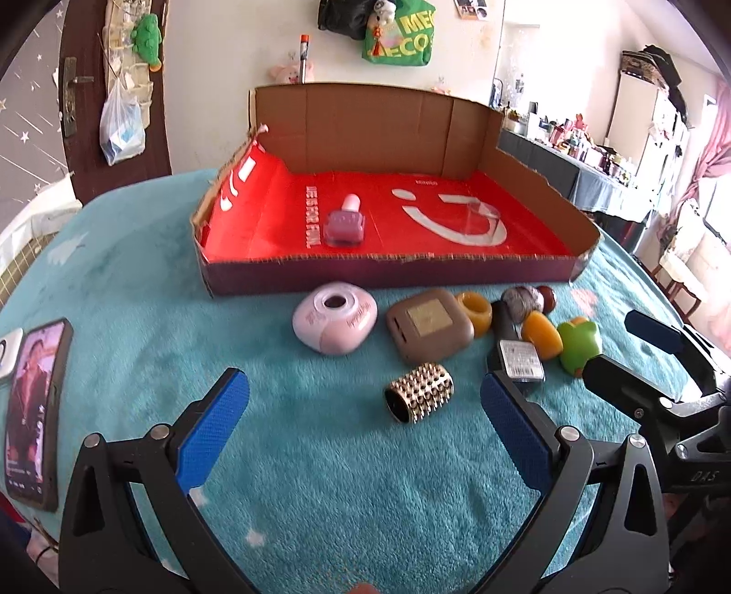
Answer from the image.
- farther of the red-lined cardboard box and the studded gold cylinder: The red-lined cardboard box.
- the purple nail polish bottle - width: 3.4 cm.
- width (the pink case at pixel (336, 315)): 4.6 cm.
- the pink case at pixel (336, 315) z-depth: 16.2 cm.
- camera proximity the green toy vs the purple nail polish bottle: The green toy.
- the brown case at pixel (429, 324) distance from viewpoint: 16.9 cm.
